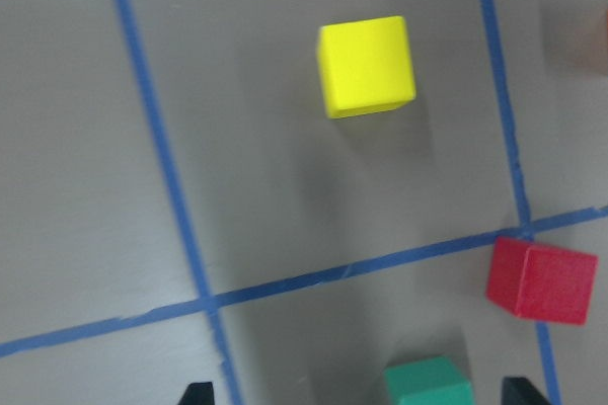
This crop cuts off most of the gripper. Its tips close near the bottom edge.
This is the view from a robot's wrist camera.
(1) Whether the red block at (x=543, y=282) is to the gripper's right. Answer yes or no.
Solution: Yes.
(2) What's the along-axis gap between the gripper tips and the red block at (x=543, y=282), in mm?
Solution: I'd say 147 mm.
